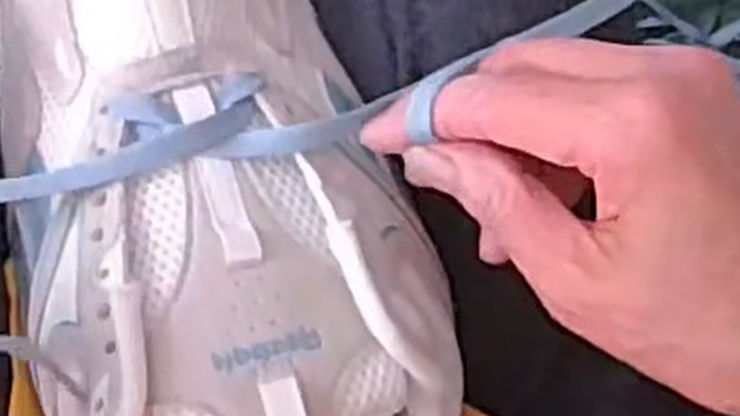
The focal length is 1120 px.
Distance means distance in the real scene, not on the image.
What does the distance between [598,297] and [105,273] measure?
0.135 m

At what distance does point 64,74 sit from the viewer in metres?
0.347

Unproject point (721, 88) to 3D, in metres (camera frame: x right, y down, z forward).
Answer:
(0.088, -0.030, 0.283)

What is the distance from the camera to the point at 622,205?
0.903 ft

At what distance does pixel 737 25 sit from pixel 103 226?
659 millimetres

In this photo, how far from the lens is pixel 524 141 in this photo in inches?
11.26

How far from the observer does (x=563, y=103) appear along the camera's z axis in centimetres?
27.8

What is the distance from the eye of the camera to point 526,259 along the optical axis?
298 millimetres

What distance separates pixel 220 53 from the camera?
0.340m

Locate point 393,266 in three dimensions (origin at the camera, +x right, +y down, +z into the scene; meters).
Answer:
(0.007, 0.017, 0.328)

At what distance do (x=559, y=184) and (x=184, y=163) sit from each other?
0.109 m

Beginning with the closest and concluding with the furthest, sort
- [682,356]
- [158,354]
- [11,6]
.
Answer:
[682,356] → [158,354] → [11,6]

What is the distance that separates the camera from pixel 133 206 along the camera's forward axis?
32.3 cm

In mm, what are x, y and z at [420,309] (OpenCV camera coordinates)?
(15, 30, 330)

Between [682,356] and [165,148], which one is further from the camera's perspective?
[165,148]

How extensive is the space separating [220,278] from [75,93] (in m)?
0.079

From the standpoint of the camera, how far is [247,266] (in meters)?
0.317

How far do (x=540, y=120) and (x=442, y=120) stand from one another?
1.20 inches

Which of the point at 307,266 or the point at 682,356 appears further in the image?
the point at 307,266

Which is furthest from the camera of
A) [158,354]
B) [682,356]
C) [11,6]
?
[11,6]

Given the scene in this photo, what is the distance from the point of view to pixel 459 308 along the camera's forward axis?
0.374 metres

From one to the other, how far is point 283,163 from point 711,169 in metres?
0.126
